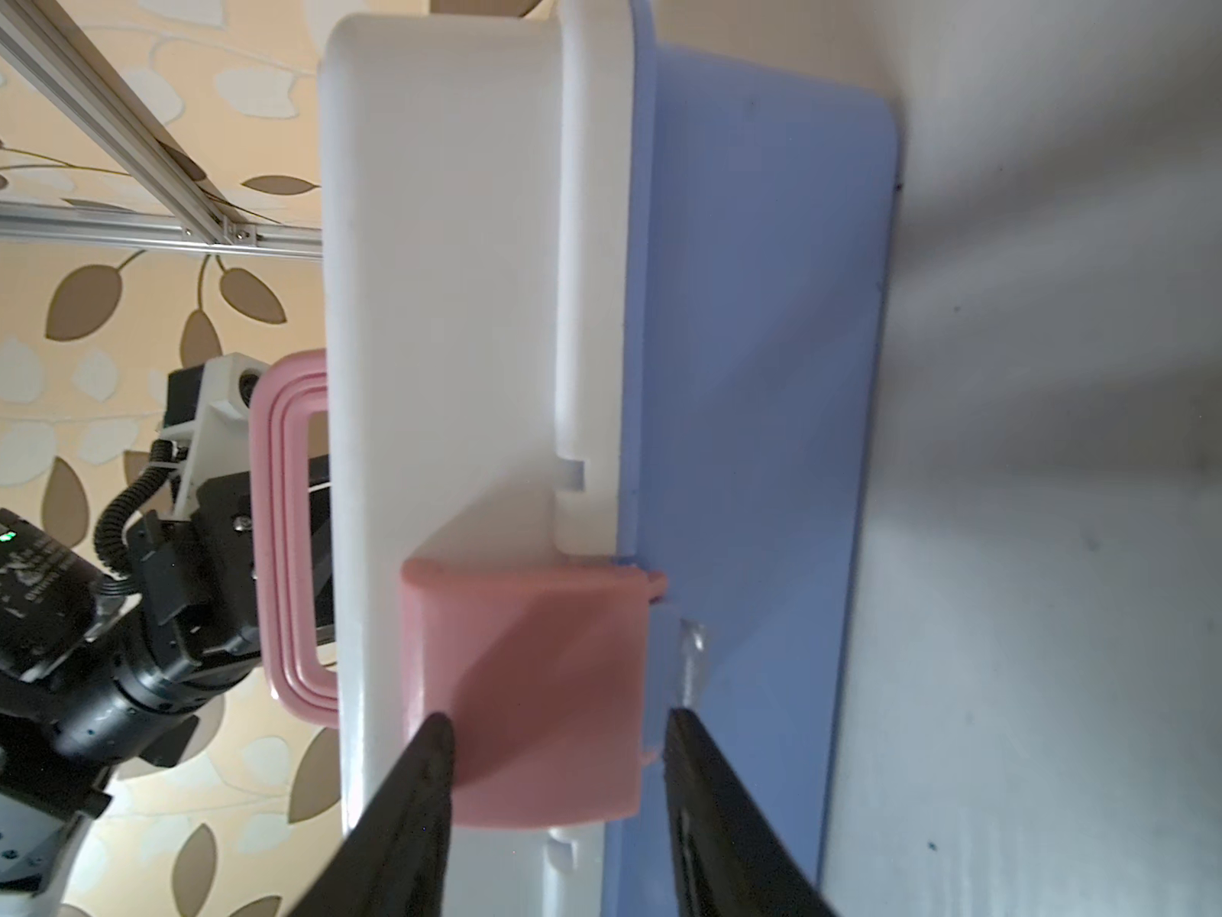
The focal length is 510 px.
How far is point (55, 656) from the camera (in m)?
0.236
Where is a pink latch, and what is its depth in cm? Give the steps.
Pixel: (539, 682)
Edges: (525, 828), (534, 567)
Size in the image = √((534 − 525)² + (828 − 567)²) = 261 px
True size ≈ 4.7 cm
Depth = focal length × true size / size in the image = 510 × 4.7 / 261 = 9.2 cm
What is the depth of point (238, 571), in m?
0.209
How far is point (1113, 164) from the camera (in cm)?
8.0
